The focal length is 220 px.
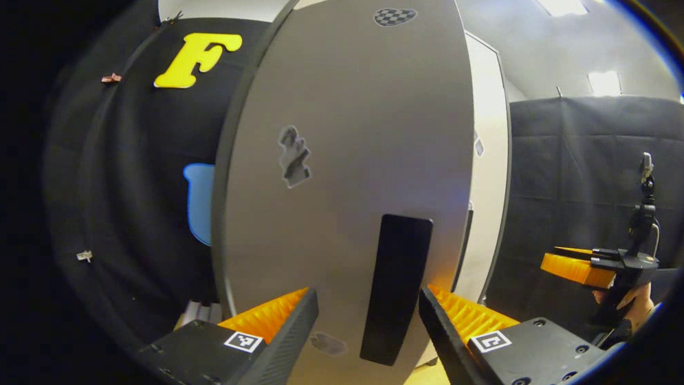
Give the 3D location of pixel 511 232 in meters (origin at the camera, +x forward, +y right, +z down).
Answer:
(0.924, 0.919, 0.257)

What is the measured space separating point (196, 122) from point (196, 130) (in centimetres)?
3.7

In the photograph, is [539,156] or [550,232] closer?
[550,232]

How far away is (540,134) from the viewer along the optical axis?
0.804m

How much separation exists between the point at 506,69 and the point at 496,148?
2.358 m

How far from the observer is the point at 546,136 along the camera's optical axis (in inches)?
30.15

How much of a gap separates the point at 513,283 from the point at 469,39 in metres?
1.278

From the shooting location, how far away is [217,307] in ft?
2.133

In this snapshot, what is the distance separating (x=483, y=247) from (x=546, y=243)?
845mm

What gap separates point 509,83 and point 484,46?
227.9 centimetres

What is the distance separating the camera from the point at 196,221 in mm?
645

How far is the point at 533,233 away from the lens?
0.803 metres

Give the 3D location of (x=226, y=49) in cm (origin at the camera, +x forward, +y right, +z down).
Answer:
(62.3, -50.0, -64.5)

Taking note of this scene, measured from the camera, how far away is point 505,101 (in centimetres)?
36.9

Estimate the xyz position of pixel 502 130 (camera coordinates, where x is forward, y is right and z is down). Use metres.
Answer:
(0.359, 0.339, -0.150)

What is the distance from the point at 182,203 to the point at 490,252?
2.955 ft

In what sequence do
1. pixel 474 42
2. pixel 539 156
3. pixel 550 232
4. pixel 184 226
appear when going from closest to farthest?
pixel 474 42
pixel 184 226
pixel 550 232
pixel 539 156

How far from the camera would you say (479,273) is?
0.363 meters

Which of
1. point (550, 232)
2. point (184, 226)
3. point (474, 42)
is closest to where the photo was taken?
point (474, 42)

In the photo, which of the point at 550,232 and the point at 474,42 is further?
the point at 550,232

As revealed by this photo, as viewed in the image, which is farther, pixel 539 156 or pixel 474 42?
pixel 539 156

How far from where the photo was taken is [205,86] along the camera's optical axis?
0.610 m

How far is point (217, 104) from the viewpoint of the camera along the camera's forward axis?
648 millimetres
